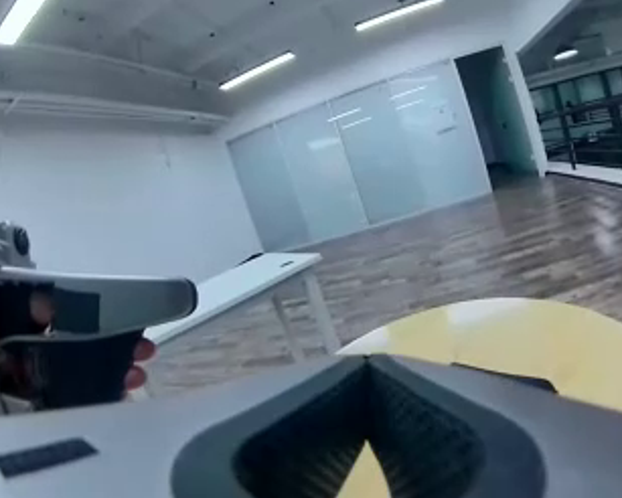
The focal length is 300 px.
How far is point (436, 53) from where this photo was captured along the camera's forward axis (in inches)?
154.32

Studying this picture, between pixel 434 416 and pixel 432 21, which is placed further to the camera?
pixel 432 21

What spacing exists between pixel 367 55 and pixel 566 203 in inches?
145.17

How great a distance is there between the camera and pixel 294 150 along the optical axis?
5103 mm

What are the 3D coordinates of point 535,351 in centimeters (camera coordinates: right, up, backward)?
(33.2, -16.9, -38.6)

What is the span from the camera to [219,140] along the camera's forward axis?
18.376ft

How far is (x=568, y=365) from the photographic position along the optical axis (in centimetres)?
32.8

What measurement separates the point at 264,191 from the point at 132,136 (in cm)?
236.0

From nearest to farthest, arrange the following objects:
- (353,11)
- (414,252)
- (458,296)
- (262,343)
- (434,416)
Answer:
(434,416)
(458,296)
(262,343)
(414,252)
(353,11)

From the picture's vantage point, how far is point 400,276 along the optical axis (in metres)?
2.767

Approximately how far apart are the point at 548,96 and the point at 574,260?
162.57 inches

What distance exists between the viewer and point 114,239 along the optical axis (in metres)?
3.581

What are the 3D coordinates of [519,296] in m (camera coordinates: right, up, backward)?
(1.279, -0.337, -1.645)

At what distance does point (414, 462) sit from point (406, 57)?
524.6 cm

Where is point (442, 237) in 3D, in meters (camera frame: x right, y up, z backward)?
(1.491, 0.102, -3.273)

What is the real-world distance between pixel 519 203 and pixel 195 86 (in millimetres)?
5314

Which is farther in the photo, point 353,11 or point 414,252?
point 353,11

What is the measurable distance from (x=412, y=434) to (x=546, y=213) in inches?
136.94

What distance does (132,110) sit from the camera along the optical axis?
11.900ft

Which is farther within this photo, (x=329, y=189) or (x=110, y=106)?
(x=329, y=189)

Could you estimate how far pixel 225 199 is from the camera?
5.469m

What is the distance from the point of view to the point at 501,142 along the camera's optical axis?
4.678 m

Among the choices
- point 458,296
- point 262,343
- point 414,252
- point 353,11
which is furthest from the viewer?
point 353,11
